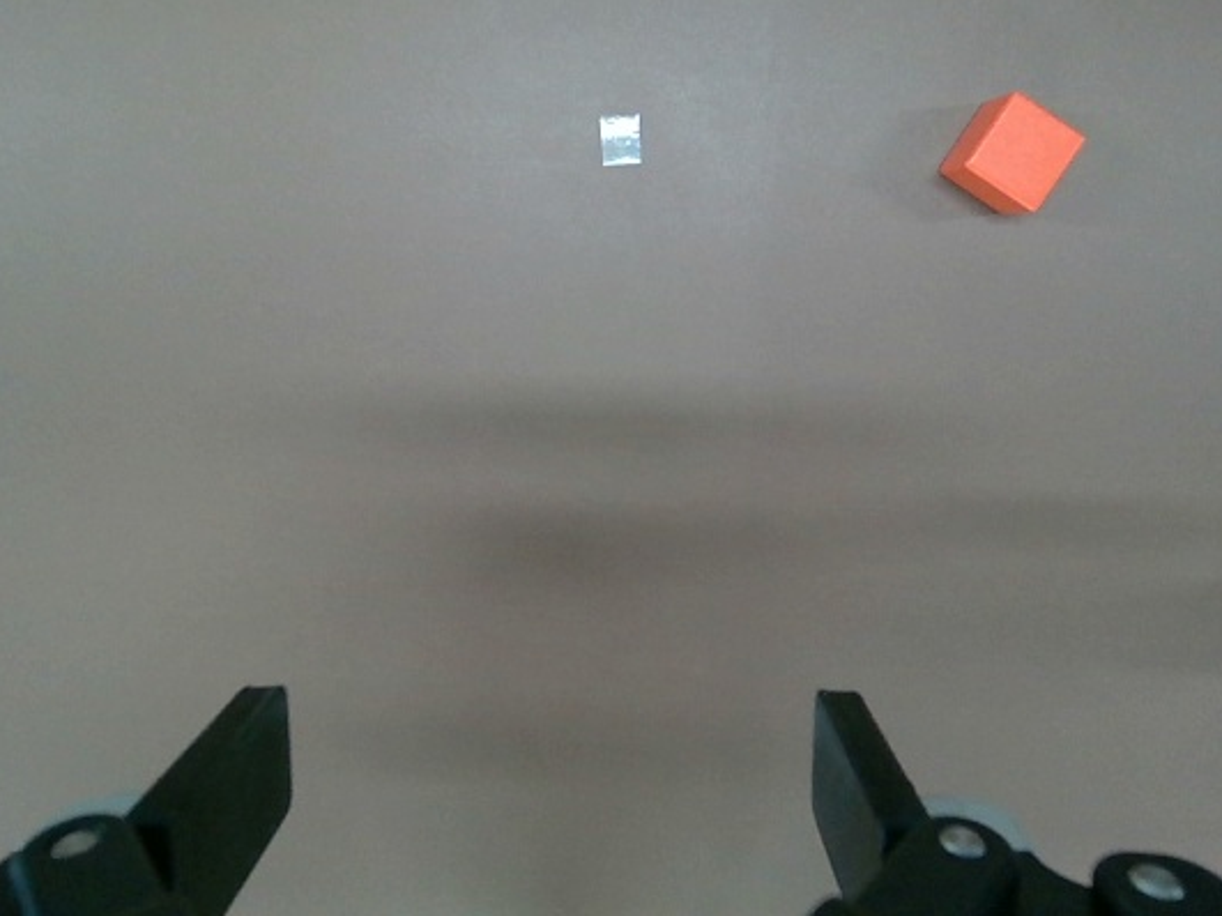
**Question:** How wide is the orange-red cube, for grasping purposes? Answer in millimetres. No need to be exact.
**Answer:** 58 millimeters

